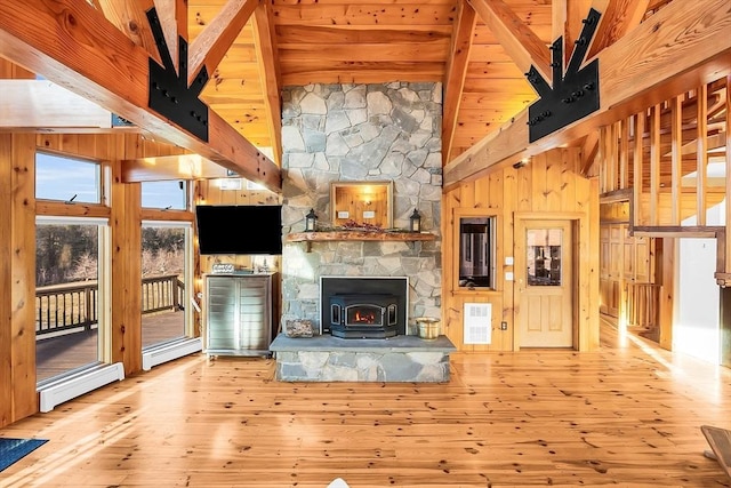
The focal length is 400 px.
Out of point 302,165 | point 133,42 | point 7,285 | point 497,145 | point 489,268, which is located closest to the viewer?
point 133,42

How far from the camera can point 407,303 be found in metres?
5.17

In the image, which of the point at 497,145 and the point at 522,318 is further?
the point at 522,318

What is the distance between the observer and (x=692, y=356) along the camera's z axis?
5.83m

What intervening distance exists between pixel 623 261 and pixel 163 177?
8.41m

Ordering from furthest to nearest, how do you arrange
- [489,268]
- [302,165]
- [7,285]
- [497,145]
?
[489,268] → [302,165] → [7,285] → [497,145]

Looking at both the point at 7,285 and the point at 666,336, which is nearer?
the point at 7,285

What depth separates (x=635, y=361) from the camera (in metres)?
5.55

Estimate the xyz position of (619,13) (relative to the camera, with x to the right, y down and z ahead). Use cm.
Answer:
(111, -101, 177)

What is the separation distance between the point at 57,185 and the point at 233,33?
2.72 m

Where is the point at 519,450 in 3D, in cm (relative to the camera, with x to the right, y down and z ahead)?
(122, 164, 321)

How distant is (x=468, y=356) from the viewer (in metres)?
5.80

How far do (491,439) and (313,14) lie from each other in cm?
456

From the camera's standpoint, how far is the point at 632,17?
5.95ft

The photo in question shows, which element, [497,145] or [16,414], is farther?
[16,414]

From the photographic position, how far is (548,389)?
4520mm

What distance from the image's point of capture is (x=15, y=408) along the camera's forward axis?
367 centimetres

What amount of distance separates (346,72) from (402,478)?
14.4 feet

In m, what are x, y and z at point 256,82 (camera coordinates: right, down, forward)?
(-1.38, -2.04, 5.13)

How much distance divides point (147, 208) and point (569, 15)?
5212 millimetres

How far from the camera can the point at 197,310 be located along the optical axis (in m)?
6.21

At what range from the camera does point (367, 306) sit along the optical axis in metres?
4.97

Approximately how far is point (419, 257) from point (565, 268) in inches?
101
